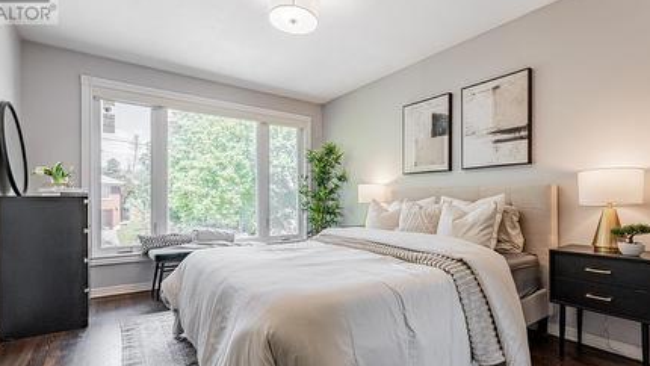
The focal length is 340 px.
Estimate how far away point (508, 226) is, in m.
2.736
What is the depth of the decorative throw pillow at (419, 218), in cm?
307.4
